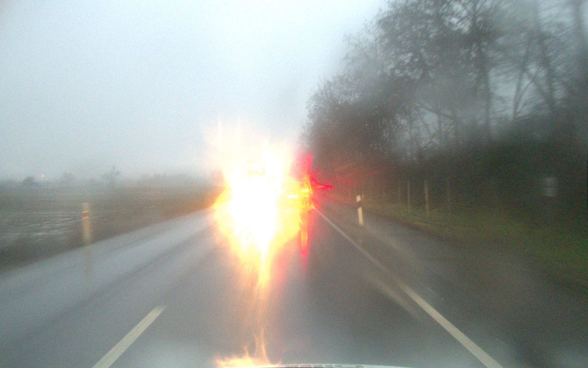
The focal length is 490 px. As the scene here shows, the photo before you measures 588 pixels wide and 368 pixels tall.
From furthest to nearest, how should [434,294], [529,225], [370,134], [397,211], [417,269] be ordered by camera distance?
[370,134], [397,211], [529,225], [417,269], [434,294]

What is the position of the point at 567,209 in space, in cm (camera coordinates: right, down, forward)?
(776, 78, 1431)

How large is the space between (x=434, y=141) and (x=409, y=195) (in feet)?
12.6

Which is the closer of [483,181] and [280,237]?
[483,181]

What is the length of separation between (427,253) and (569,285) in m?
3.73

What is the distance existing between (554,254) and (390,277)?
15.3 ft

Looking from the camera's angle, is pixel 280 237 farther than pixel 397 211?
No

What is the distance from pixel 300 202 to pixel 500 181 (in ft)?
29.0

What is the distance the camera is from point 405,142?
3078 centimetres

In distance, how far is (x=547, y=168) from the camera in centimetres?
1531

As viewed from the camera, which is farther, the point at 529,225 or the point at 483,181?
the point at 483,181

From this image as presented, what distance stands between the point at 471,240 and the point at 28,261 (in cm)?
1149

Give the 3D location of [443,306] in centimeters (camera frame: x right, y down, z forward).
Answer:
(179, 148, 613)

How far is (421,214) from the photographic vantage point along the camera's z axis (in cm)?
2426

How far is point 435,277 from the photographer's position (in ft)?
28.1

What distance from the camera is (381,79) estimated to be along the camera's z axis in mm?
21821

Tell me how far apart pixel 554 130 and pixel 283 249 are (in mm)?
11986

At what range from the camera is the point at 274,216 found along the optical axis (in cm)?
2259

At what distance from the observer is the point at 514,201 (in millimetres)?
16251

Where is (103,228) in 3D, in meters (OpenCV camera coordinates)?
(-7.21, 1.67, 18.24)

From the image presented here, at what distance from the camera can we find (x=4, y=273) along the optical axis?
29.8ft

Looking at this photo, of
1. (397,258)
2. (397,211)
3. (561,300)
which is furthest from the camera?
(397,211)

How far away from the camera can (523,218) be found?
51.8ft
